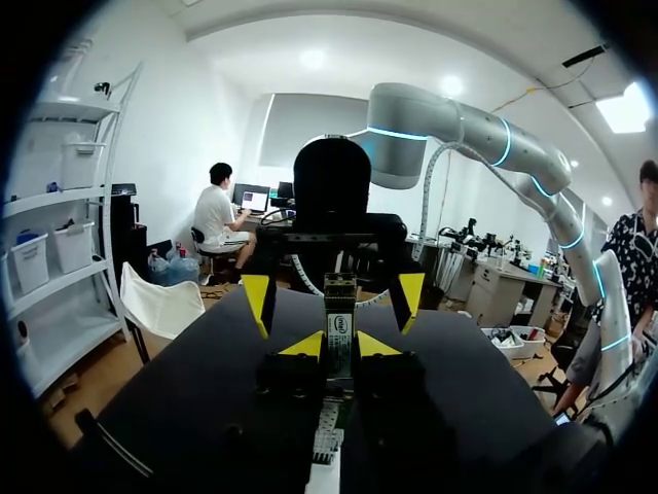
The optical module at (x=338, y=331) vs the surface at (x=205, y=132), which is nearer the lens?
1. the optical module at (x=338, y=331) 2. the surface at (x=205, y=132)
1
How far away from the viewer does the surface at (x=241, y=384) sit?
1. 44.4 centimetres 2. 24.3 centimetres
2
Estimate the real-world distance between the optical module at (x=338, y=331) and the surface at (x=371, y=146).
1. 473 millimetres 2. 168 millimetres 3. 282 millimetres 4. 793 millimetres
3
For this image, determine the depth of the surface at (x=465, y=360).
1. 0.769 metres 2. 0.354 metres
2
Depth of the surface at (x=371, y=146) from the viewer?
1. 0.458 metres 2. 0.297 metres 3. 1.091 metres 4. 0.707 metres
2
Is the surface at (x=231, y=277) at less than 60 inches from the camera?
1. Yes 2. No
2
